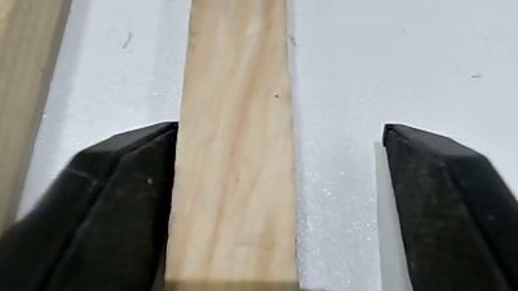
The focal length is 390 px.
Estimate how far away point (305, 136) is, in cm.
10.2
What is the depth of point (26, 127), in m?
0.092
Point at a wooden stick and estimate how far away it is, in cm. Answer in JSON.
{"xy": [231, 287], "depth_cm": 7.4}
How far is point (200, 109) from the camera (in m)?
0.088
